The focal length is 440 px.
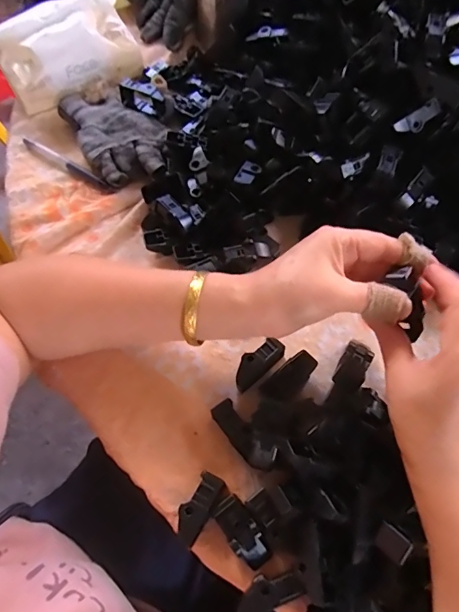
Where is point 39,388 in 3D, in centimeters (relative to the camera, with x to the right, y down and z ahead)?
(-46.4, 20.6, 109.3)

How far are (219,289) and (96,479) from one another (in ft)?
0.833

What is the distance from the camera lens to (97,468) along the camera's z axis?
43.3cm

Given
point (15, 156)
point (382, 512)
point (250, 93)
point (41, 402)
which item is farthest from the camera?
point (41, 402)

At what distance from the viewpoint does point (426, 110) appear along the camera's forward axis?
0.369m

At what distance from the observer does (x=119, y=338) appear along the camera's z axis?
33.3cm

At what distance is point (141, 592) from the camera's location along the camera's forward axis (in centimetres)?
41.9

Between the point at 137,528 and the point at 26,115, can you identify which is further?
the point at 26,115

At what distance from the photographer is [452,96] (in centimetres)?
36.1

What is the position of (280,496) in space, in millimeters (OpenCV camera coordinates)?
(34, 124, 274)

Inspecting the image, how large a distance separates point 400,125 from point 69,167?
12.71 inches

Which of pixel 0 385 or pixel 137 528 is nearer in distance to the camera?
pixel 0 385

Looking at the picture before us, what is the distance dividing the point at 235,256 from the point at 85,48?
0.295 m

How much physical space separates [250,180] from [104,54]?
241 mm

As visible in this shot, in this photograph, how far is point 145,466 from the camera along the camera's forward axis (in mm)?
332

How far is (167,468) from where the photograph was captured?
0.331 metres

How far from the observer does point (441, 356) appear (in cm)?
24.9

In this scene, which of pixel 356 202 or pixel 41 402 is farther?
pixel 41 402

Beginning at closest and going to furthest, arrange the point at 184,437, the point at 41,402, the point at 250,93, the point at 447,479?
the point at 447,479
the point at 184,437
the point at 250,93
the point at 41,402

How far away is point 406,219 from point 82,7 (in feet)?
1.329

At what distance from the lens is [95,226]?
1.416 feet

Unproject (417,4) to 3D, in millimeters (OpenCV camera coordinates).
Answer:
(160, -255, 374)

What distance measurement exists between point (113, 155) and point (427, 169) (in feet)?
0.961
